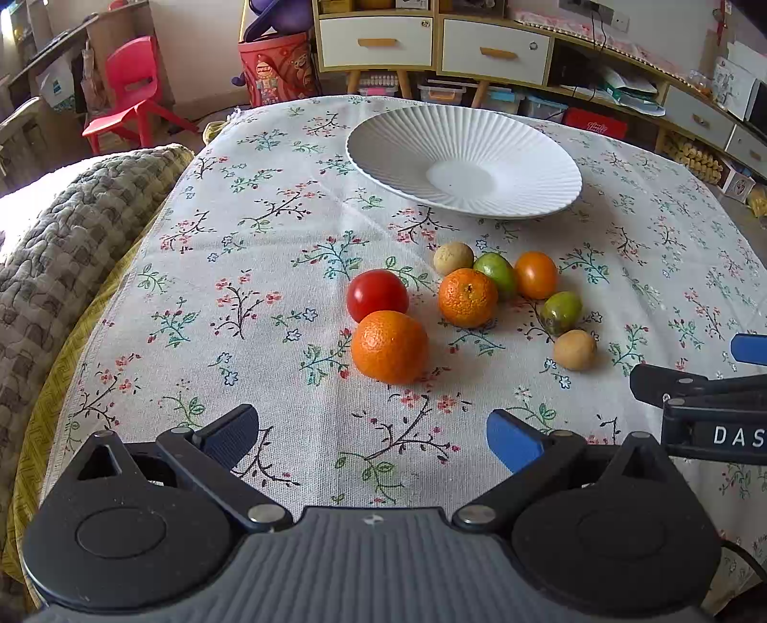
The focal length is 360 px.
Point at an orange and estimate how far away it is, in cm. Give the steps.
Location: (389, 344)
Opposite edges: (354, 333), (426, 360)
Size in the image = sqrt((426 - 354)**2 + (360 - 333)**2) = 77 px
Actual size ~ 3.9 cm
Depth = focal length * actual size / size in the image = 360 * 3.9 / 77 = 18.2 cm
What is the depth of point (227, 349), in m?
0.210
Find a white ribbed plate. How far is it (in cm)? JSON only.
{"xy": [472, 161], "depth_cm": 32.2}
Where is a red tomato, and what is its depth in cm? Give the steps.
Location: (374, 291)
Opposite edges: (346, 299), (405, 288)
Size in the image = sqrt((405 - 346)**2 + (299 - 288)**2) = 60 px
Actual size ~ 3.5 cm
Depth = focal length * actual size / size in the image = 360 * 3.5 / 60 = 21.0 cm
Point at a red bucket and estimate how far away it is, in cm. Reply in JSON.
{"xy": [275, 63], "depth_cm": 93.6}
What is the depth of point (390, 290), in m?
0.204
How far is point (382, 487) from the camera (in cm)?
16.2
